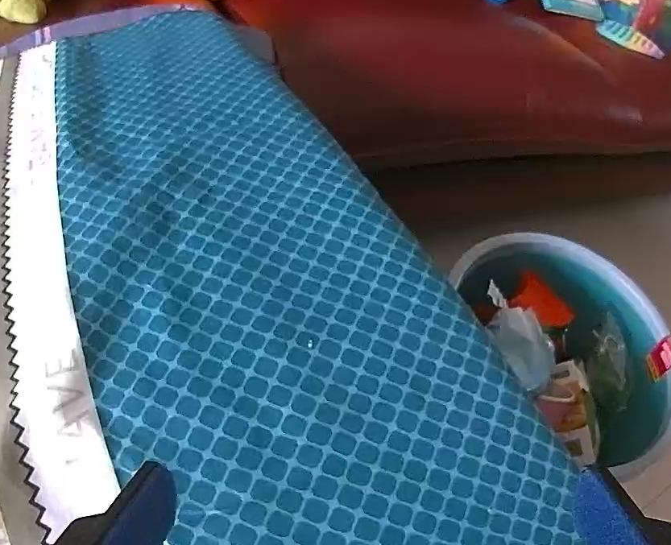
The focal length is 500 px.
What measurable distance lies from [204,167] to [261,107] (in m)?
0.086

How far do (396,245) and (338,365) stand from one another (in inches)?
3.71

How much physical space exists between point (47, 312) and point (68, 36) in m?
0.377

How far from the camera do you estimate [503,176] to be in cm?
81.4

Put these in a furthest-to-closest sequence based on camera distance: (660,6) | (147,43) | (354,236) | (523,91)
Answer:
1. (660,6)
2. (523,91)
3. (147,43)
4. (354,236)

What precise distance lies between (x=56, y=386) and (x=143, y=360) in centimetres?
4.7

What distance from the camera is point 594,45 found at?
931 mm

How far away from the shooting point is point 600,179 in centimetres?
96.7

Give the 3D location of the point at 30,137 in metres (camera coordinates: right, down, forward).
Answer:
(-0.239, -0.113, 0.327)

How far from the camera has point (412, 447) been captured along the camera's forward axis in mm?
222

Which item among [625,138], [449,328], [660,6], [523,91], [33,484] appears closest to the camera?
[33,484]

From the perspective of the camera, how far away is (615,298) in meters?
0.421

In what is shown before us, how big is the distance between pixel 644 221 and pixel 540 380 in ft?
3.987

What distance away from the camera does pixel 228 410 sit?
0.719 ft

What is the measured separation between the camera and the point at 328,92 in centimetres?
58.7

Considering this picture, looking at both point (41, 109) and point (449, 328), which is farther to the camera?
point (41, 109)

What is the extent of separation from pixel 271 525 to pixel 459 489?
0.089 metres

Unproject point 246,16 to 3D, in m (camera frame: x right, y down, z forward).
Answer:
(-0.142, -0.402, 0.695)

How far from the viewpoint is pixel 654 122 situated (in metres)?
0.861

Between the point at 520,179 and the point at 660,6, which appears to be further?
the point at 660,6

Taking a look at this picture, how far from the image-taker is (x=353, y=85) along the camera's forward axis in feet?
1.970

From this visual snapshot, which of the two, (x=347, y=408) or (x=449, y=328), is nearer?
(x=347, y=408)

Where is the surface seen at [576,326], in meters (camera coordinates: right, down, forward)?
(0.247, 0.051, 0.467)
